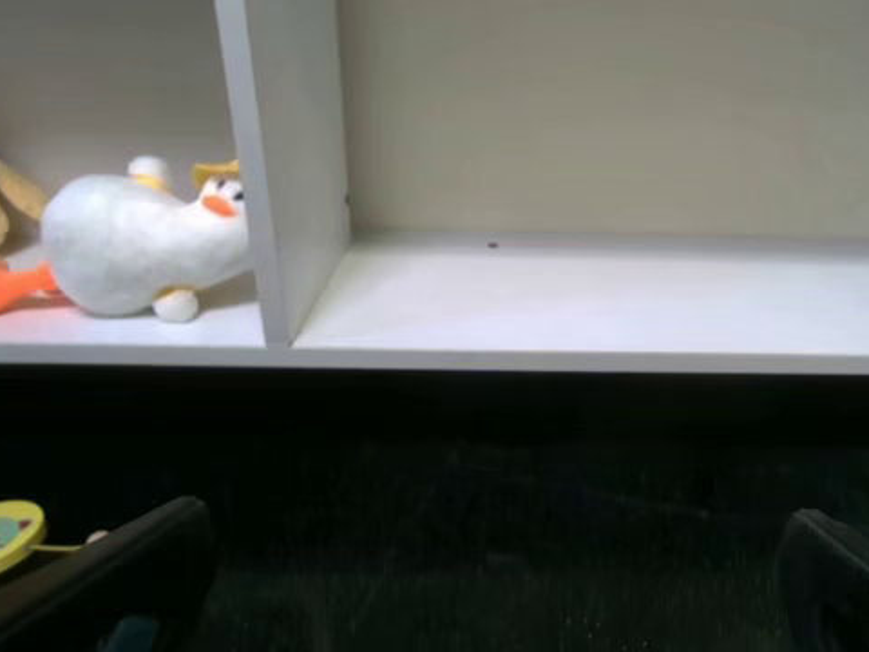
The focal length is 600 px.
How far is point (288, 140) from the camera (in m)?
0.312
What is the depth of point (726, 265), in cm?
43.4
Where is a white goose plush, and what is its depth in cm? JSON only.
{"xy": [143, 247], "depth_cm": 32.1}
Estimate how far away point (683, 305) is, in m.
0.371
